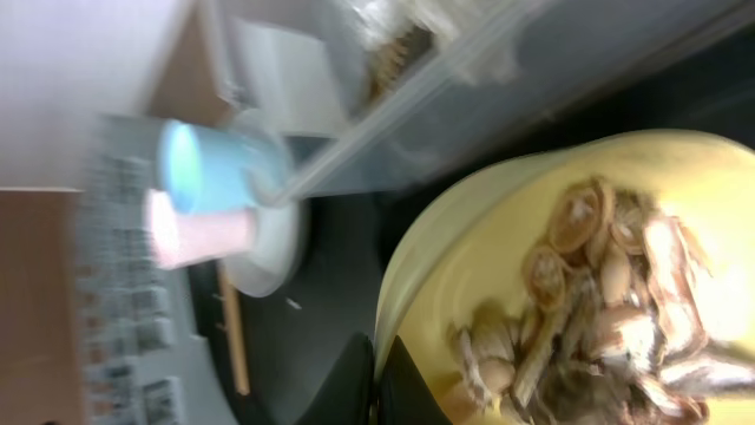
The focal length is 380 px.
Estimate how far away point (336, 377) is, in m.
0.070
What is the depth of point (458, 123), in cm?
22.5
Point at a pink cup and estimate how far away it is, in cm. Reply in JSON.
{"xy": [195, 240], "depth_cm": 36.3}
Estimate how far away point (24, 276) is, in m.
0.852
